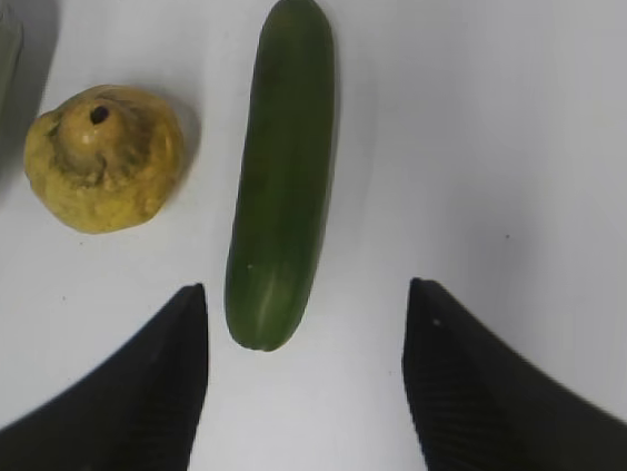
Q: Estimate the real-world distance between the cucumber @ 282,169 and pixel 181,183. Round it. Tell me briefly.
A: The distance of the cucumber @ 282,169 from pixel 181,183 is about 3 inches.
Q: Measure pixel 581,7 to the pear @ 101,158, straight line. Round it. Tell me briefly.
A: Pixel 581,7 and the pear @ 101,158 sit about 10 inches from each other.
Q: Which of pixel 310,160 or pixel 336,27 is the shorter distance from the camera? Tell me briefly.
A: For pixel 310,160 versus pixel 336,27, closer to the camera is pixel 310,160.
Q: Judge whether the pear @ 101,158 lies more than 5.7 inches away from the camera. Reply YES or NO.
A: YES
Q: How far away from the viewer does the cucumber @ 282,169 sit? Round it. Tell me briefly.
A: The distance from the camera to the cucumber @ 282,169 is 10 inches.
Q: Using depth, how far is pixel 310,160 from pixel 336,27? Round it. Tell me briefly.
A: The segment joining pixel 310,160 and pixel 336,27 has a length of 3 inches.
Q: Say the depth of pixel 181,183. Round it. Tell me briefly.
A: Pixel 181,183 sits 12 inches from the camera.
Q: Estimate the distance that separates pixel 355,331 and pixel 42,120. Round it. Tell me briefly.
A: Measured point to point, pixel 355,331 and pixel 42,120 are 7 inches apart.
